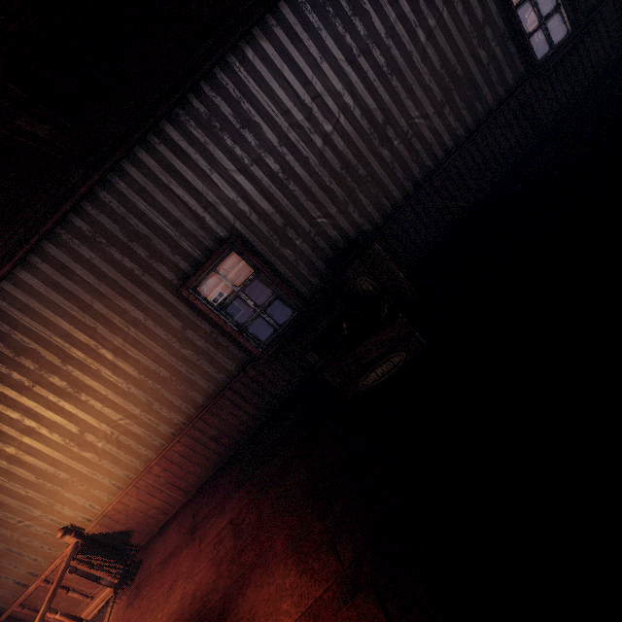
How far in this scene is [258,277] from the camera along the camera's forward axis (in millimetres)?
15430

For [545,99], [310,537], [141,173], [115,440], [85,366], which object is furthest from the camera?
[545,99]

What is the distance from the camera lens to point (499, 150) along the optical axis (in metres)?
4.86

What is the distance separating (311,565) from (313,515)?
0.40 m

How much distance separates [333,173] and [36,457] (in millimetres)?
5620

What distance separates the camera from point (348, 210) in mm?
4512

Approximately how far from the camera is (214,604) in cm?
313

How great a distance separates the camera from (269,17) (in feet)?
12.2

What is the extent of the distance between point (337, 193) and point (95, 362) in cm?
401

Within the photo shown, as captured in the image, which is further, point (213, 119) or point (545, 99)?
point (545, 99)

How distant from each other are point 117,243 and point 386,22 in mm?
4473

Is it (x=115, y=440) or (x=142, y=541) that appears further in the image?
(x=142, y=541)

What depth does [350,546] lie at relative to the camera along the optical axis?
2553 mm

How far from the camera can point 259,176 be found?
13.4 ft

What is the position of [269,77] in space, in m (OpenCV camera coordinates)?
(-0.51, -2.90, 3.86)

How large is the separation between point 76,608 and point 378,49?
9.34 metres

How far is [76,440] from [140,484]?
1117mm

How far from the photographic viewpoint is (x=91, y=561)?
475 cm

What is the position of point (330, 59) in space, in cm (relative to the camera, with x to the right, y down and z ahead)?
(26, -322, 399)

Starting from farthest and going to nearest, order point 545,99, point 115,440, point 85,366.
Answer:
point 545,99 > point 115,440 > point 85,366

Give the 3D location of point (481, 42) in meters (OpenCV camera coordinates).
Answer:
(2.43, -3.83, 4.43)

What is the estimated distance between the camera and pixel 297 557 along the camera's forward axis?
9.27ft

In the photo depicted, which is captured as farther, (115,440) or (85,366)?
(115,440)
